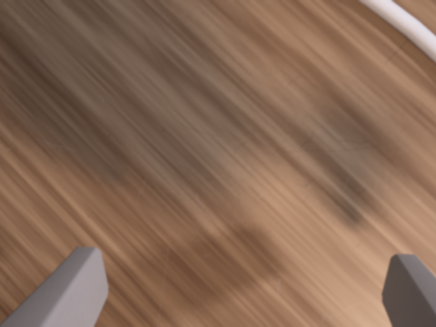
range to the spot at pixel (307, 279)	12.6 centimeters
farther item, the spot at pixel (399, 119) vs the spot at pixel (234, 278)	the spot at pixel (234, 278)
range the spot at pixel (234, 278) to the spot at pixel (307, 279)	2.7 centimeters
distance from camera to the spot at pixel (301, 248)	12.5 centimeters
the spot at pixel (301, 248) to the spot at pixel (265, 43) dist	7.5 centimeters
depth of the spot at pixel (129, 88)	13.8 centimeters
